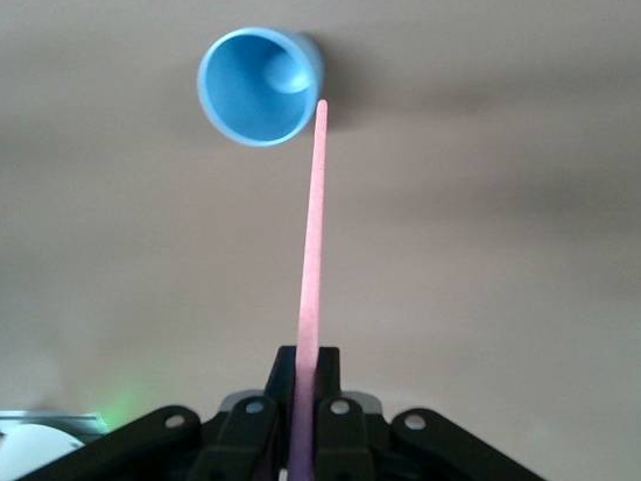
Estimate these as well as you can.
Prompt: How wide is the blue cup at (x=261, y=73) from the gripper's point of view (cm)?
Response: 8.3 centimetres

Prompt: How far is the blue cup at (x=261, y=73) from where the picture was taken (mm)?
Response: 387 millimetres

